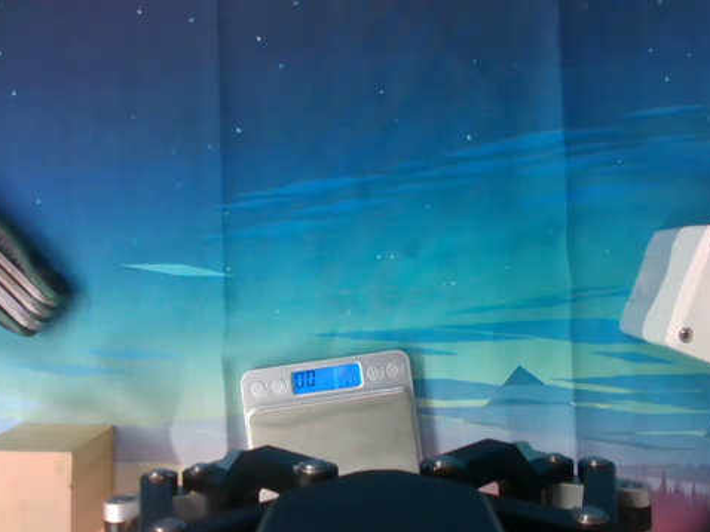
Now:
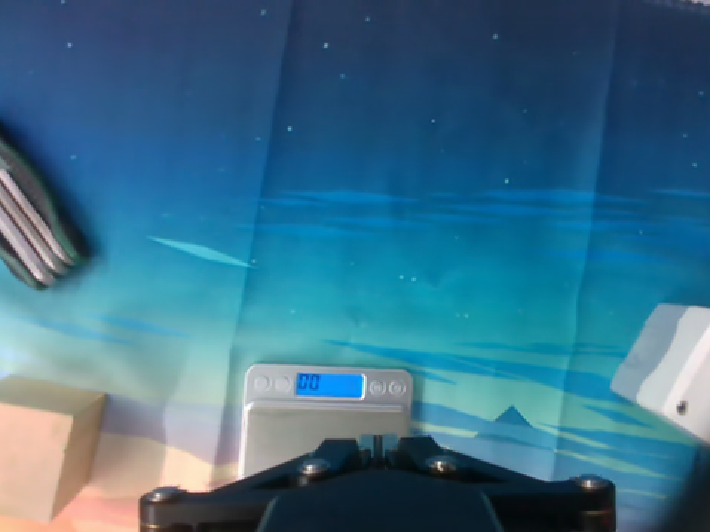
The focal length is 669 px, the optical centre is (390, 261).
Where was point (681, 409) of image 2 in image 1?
[684, 337]
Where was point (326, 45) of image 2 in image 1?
[259, 38]
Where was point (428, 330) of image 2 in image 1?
[417, 305]
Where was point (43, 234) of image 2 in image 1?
[20, 281]
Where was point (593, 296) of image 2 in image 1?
[583, 237]
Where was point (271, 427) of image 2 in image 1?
[275, 430]
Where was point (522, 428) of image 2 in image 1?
[534, 387]
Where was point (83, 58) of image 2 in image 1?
[28, 105]
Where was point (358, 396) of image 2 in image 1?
[357, 384]
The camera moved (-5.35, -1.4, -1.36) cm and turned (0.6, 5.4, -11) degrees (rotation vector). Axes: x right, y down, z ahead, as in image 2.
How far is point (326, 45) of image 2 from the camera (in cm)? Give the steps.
Same point in image 1: (259, 38)
Lens distortion: small
Without the rotation = (259, 38) rotated by (-0.6, -5.4, 11) degrees = (239, 14)
Parallax in x = 239 - 326 = -87 px
Pixels from centre = 239 - 390 = -151 px
Depth = (focal length · move right - pixels from centre · move ahead) / parallax = (669 · (-5.35) - (-151) · (-1.36)) / (-87) = (-3579.15 - 205.36) / (-87) = -3784.51 / (-87) = 43.5 cm
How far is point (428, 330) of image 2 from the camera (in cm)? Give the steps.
Same point in image 1: (417, 305)
Lens distortion: small
Without the rotation = (417, 305) rotated by (-0.6, -5.4, 11) degrees = (345, 310)
Parallax in x = 345 - 428 = -83 px
Pixels from centre = 345 - 390 = -45 px
Depth = (focal length · move right - pixels from centre · move ahead) / parallax = (669 · (-5.35) - (-45) · (-1.36)) / (-83) = (-3579.15 - 61.2) / (-83) = -3640.35 / (-83) = 43.9 cm
